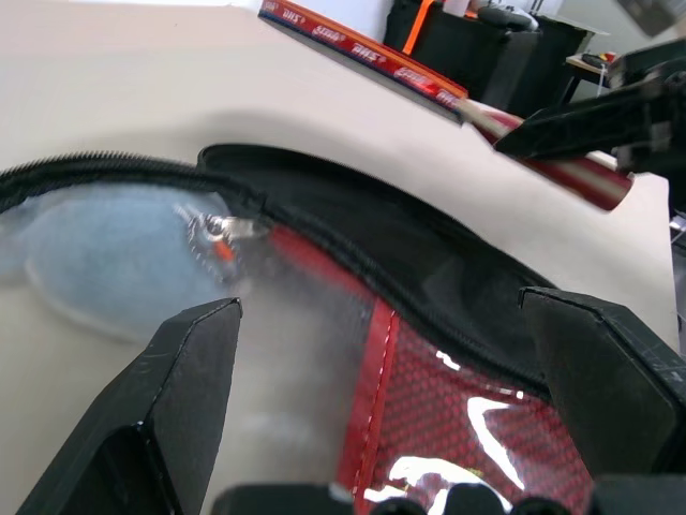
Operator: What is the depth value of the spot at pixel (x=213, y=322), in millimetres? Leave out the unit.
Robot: 84
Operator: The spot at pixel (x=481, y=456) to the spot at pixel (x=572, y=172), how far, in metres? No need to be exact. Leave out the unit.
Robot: 0.16
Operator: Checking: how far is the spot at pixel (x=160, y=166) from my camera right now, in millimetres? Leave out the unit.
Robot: 167
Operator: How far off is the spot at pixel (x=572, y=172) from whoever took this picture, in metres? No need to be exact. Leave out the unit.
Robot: 0.23
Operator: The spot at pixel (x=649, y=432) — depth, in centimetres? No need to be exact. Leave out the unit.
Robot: 6
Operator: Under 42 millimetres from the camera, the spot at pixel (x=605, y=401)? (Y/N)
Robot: N
